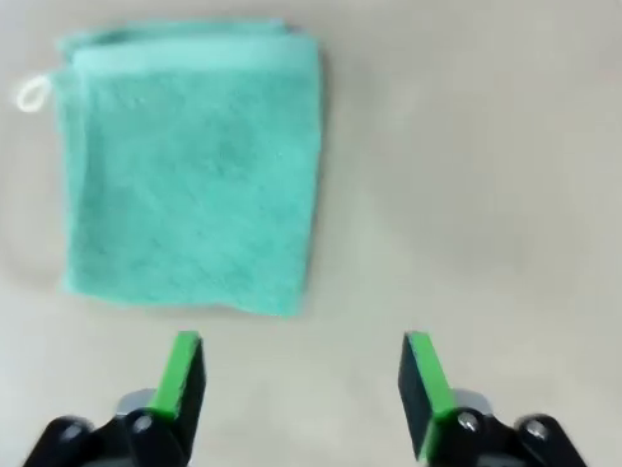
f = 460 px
Roughly how far is the tabletop at (492, 227) from the point at (333, 108) in the actual scene?
approx. 12.2 centimeters
What's the distance to the tabletop at (492, 227) from the camera position?
approx. 27.4 centimeters
For this photo, is the point at (244, 40) or the point at (388, 299) closer to the camera?
the point at (244, 40)
the depth at the point at (93, 110)?
approx. 27.8 centimeters
How far are the point at (93, 110) and the point at (197, 61) from each other?
approx. 8.1 centimeters
How far is the point at (23, 153) beyond the point at (197, 61) as seen from the camera?
approx. 5.3 centimeters
Range to the point at (333, 108)?
approx. 26.9 centimeters
